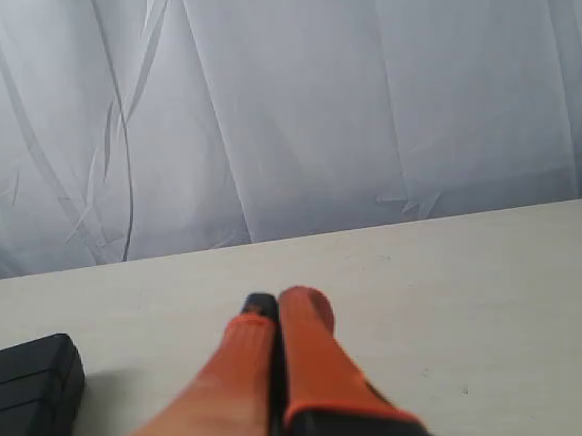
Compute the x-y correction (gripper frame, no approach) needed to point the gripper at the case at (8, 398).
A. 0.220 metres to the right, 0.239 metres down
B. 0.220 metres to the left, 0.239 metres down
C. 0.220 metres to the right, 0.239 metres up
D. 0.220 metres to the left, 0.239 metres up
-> B.
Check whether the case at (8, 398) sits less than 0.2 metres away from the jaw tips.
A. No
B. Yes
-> A.
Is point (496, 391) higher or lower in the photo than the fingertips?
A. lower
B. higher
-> A.
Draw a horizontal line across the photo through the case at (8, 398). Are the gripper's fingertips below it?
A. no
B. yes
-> A.
